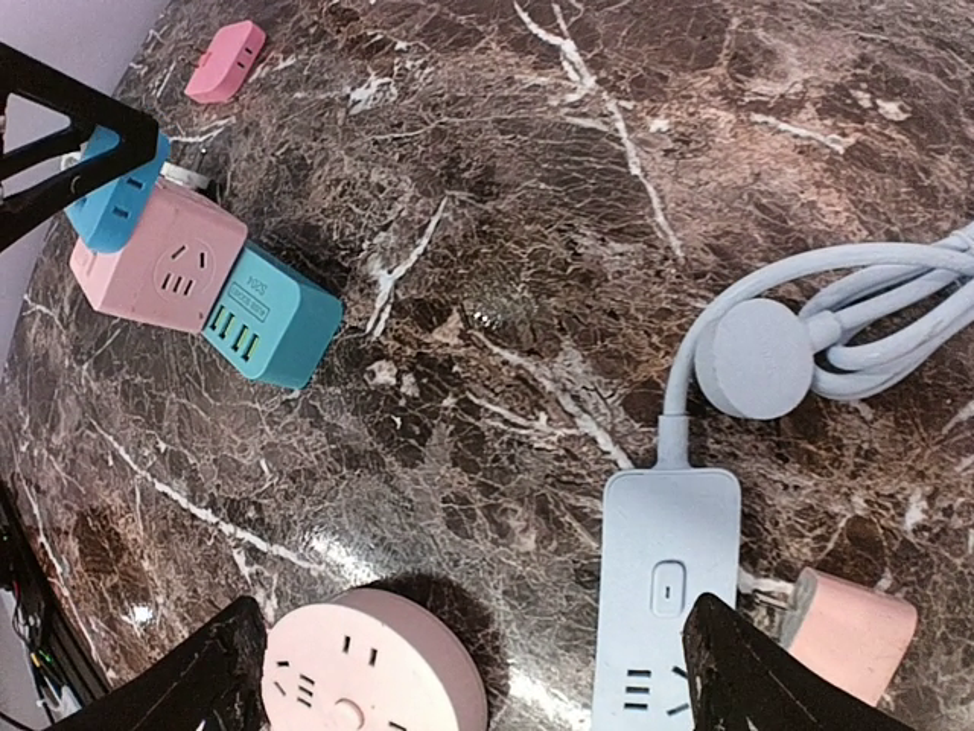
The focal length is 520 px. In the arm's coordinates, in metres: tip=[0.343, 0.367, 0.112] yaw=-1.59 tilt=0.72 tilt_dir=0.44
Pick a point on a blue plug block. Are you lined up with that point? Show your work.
Blue plug block: pixel (271, 323)
Going straight down, the gripper lands at: (570, 551)
Offset right in the picture ≈ -0.121 m
Offset up in the picture ≈ 0.092 m
Picture right, in the arm's axes = (cos(yaw), sin(yaw)) = (cos(-1.59), sin(-1.59)) = (-0.019, -1.000)
Picture up, in the arm's axes = (-sin(yaw), cos(yaw)) = (1.000, -0.019)
Move = offset right · picture right + offset up · picture up = -0.121 · (-0.019, -1.000) + 0.092 · (1.000, -0.019) = (0.094, 0.119) m
New position = tip + move = (0.343, 0.367) + (0.094, 0.119) = (0.437, 0.486) m
Length of the move = √(0.094² + 0.119²) = 0.152 m
Lined up (within 0.02 m)? 0.152 ≥ 0.02, so no
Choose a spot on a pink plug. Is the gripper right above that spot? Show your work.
Pink plug: pixel (224, 67)
Going straight down, the gripper lands at: (570, 551)
Offset right in the picture ≈ -0.219 m
Offset up in the picture ≈ 0.297 m
Picture right, in the arm's axes = (cos(yaw), sin(yaw)) = (cos(-1.59), sin(-1.59)) = (-0.019, -1.000)
Picture up, in the arm's axes = (-sin(yaw), cos(yaw)) = (1.000, -0.019)
Move = offset right · picture right + offset up · picture up = -0.219 · (-0.019, -1.000) + 0.297 · (1.000, -0.019) = (0.301, 0.213) m
New position = tip + move = (0.343, 0.367) + (0.301, 0.213) = (0.644, 0.580) m
Length of the move = √(0.301² + 0.213²) = 0.369 m
Lined up (within 0.02 m)? 0.369 ≥ 0.02, so no
